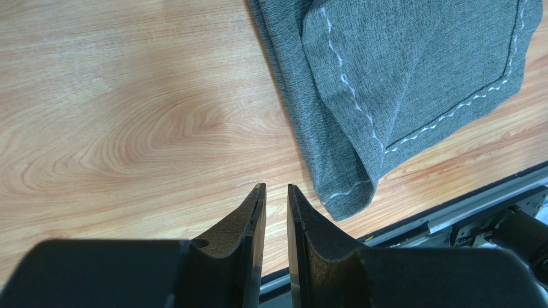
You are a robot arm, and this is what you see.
how far forward must the claw go to be level with the cloth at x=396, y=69
a. 11 cm
b. 6 cm
Answer: a. 11 cm
L/R offset to the cloth from the tips?
a. left 9 cm
b. right 9 cm
Answer: b. right 9 cm
